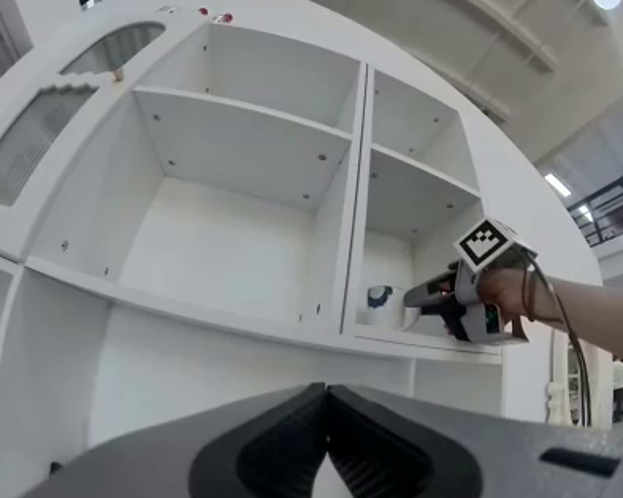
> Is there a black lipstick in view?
No
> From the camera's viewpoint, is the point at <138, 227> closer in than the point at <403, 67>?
Yes
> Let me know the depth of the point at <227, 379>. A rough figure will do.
Roughly 42 cm
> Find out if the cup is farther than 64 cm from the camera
No
